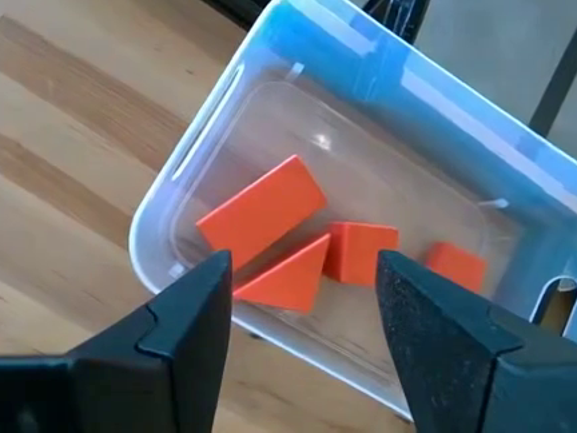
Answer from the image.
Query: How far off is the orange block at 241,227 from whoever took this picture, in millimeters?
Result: ~213 mm
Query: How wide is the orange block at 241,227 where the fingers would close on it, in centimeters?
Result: ~2.9 cm
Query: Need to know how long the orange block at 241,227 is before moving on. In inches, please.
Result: ~2.4 in
